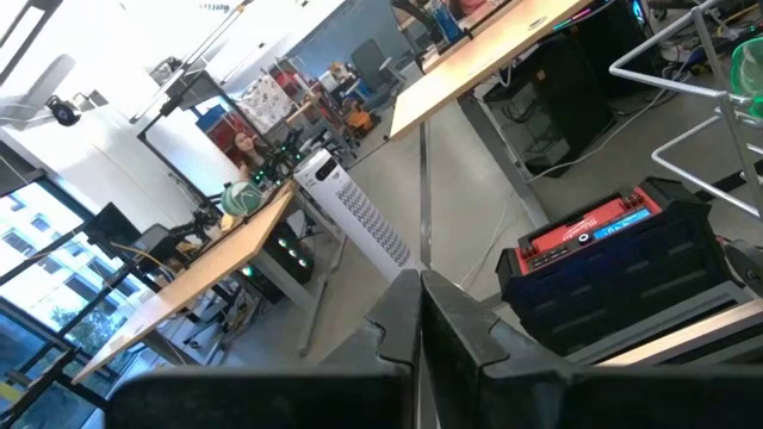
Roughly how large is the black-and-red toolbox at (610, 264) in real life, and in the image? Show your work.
Real span: about 51.5 cm
Edge pixels: (514, 309), (707, 219)
Span in pixels = sqrt((707 - 514)^2 + (309 - 219)^2) = 213 px
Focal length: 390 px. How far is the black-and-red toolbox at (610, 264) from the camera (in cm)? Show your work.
Depth = focal length * real span / span in pixels = 390 * 51.5 / 213 = 94.3 cm
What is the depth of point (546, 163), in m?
2.095
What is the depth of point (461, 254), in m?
2.118
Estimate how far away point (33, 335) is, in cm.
321.1
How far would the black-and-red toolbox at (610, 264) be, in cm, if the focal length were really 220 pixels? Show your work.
Depth = focal length * real span / span in pixels = 220 * 51.5 / 213 = 53.2 cm
